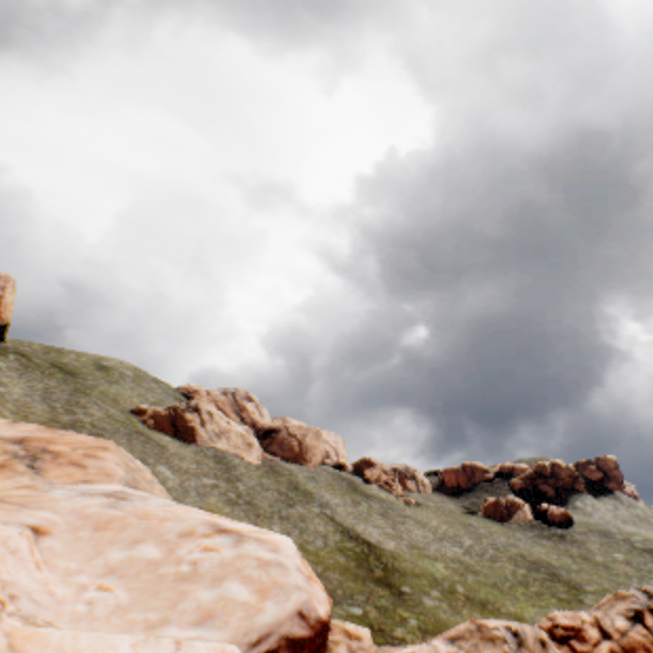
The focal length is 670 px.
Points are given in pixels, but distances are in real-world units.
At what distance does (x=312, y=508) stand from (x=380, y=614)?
78.6 feet

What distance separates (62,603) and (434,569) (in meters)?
54.9

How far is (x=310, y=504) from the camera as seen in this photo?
78565 mm

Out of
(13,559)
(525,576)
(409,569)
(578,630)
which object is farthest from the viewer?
(525,576)

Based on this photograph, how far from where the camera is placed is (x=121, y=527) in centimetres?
1846

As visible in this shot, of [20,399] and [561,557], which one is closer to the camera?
[561,557]

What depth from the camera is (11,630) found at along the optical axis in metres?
10.0

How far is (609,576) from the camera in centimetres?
7013

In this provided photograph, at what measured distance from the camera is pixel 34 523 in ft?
57.5

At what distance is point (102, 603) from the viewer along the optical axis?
15.6 metres

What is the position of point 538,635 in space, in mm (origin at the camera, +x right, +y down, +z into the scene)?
(12860, 18504, 39157)

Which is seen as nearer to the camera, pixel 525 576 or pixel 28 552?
pixel 28 552

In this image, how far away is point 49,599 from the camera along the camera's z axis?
15.4 m

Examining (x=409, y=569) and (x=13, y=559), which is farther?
(x=409, y=569)

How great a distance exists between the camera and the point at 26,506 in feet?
61.9

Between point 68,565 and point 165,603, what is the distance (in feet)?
8.35

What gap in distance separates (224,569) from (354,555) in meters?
51.6

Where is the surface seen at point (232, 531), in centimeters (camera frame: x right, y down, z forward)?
(-218, 539, 1872)

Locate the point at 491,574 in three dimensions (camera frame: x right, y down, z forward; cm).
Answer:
(1748, 2560, 6817)

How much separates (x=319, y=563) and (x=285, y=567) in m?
48.2

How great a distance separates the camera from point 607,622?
44.7 meters

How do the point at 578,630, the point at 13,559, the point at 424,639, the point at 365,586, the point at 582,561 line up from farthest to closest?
the point at 582,561 > the point at 365,586 > the point at 424,639 > the point at 578,630 > the point at 13,559

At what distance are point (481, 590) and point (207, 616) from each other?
52794mm
